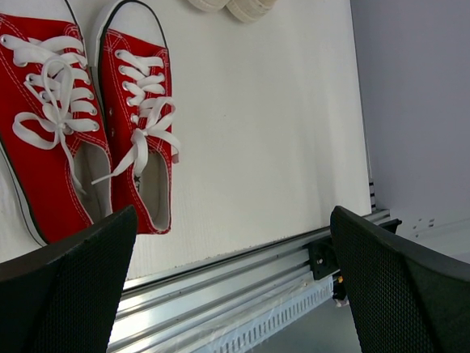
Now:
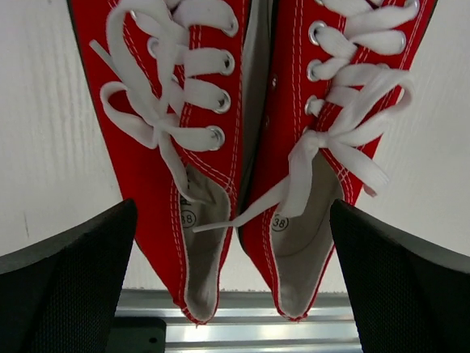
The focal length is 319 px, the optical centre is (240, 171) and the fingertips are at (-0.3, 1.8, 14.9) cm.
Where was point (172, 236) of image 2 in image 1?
[70, 196]
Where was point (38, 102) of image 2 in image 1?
out of view
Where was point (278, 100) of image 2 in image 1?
[116, 117]
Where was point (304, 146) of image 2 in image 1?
[137, 132]
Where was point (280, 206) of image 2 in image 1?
[135, 163]
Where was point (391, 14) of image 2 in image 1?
[154, 78]
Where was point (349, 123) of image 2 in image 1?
[153, 121]
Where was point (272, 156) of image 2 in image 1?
[120, 144]
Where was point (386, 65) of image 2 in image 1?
[160, 97]
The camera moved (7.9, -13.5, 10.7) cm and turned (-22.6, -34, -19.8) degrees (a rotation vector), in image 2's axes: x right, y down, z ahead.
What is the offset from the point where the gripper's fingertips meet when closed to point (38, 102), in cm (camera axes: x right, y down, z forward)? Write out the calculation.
Same point in image 1: out of view, so can't triangulate
Estimated depth ≈ 17.7 cm
Right of the camera ≈ -11.4 cm
Down from the camera ≈ -3.9 cm
From the fingertips = (right, down, depth) - fingertips = (-11.4, -3.9, 17.7) - (-0.3, 1.8, 14.9) = (-11.1, -5.7, 2.8) cm
If I closed now, would that point be between the fingertips? no
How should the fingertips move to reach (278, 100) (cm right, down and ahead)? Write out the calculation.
Same point in image 1: (116, 117)
Lens distortion: small
Without the rotation = (116, 117) rotated by (22.6, 34, 19.8) degrees = (362, -39)
Disparity in y = -39 - 100 = -139 px
Pixels from centre = -39 - 171 = -210 px
Depth = (focal length · move down - pixels from centre · move ahead) / disparity = (319 · (-13.5) - (-210) · 10.7) / (-139) = (-4306.5 - (-2247)) / (-139) = -2059.5 / (-139) = 14.8 cm
Right of the camera = (x - centre x) · depth / focal length = (278 - 240) · 14.8 / 319 = 1.8 cm
Down from the camera = (y - centre y) · depth / focal length = (100 - 171) · 14.8 / 319 = -3.3 cm
From the fingertips = (right, down, depth) - fingertips = (1.8, -3.3, 14.8) - (-0.3, 1.8, 14.9) = (2.1, -5.1, -0.1) cm
If I closed now, would that point be between the fingertips? no
